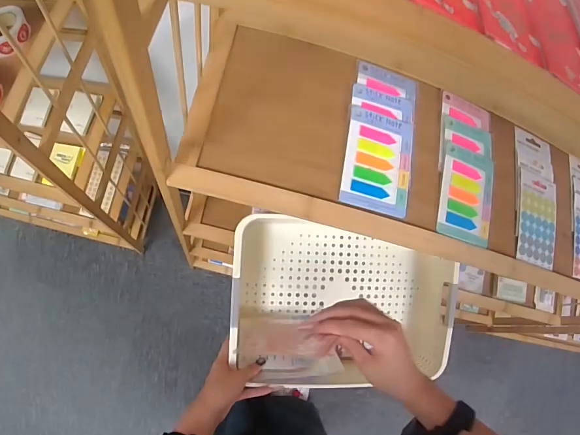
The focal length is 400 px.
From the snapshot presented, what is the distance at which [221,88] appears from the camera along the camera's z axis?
0.402 m

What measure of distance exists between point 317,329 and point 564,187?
41.1 cm

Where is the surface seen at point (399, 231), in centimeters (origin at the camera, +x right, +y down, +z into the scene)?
(11.6, 1.4, 41.5)

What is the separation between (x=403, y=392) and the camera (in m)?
0.382

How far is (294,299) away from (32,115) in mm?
580

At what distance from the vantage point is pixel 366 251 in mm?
671

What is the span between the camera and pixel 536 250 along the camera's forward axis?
1.477 feet

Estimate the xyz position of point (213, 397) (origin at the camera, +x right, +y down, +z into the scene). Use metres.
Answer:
(-0.093, 0.236, 0.481)

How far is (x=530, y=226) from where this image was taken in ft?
1.486

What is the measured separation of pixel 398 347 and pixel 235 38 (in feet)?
1.231

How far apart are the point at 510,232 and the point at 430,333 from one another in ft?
0.845

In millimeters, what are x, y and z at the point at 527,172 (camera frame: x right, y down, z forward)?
(321, -62, 467)

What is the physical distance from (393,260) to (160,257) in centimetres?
81.6

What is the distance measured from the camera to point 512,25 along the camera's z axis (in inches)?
5.99

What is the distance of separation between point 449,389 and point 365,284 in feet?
3.369

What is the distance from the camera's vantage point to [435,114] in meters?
0.451

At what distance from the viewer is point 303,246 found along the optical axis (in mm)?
652

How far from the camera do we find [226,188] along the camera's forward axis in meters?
0.382
